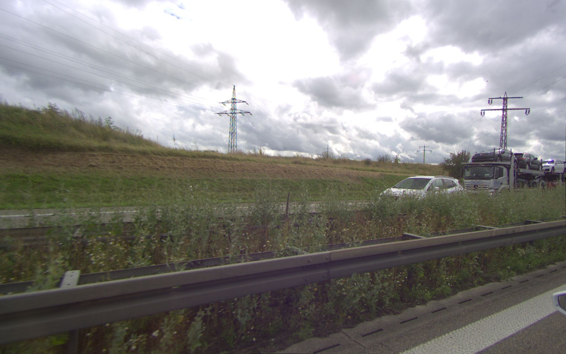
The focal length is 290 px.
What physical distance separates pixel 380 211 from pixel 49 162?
18.3m

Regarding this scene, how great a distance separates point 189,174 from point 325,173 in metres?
11.7

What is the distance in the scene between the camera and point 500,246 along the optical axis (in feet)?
19.2

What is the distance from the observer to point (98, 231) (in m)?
3.73

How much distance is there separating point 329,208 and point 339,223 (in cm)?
52

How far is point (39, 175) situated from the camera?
49.8 feet

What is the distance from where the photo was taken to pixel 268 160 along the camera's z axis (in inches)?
974

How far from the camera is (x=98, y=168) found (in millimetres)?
17014

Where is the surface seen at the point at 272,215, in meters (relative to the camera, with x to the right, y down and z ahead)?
(-0.21, 0.58, 4.90)

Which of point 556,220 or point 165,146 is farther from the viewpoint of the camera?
point 165,146

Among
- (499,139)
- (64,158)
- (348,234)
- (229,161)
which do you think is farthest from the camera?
(499,139)

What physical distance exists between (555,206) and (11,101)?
3223 cm

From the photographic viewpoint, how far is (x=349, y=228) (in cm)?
447

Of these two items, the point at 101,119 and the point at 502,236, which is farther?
the point at 101,119

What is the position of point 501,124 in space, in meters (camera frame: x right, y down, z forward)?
(38.53, -9.33, 51.70)

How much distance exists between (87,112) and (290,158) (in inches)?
702

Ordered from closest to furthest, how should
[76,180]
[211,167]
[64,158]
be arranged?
[76,180], [64,158], [211,167]

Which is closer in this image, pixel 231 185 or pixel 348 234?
pixel 348 234

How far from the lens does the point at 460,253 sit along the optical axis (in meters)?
4.63

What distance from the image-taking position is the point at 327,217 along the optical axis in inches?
205

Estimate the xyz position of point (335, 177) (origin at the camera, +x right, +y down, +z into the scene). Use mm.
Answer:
(4465, -173, 25530)

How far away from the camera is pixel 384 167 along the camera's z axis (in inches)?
1294

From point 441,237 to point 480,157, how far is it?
2254cm
